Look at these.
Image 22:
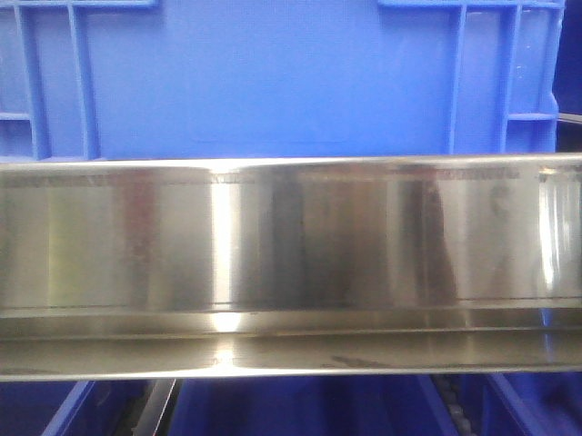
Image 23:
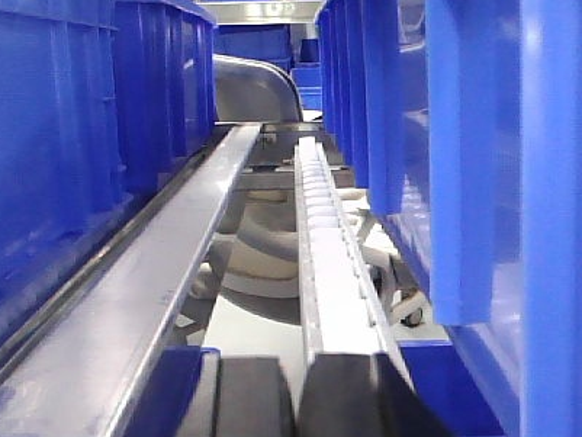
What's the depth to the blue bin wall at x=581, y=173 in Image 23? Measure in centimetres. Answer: 15.3
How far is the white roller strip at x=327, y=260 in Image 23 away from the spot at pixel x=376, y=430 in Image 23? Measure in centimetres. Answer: 37.2
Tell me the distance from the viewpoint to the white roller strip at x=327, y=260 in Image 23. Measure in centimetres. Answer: 46.0
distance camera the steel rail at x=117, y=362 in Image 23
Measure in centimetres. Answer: 28.9
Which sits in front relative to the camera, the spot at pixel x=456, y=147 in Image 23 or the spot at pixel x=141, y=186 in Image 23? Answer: spot at pixel x=456, y=147 in Image 23
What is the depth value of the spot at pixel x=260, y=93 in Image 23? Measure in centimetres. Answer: 103.0
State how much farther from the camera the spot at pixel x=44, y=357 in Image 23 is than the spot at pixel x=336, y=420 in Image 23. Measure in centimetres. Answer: 22.1
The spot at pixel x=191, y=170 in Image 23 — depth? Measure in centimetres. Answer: 74.8
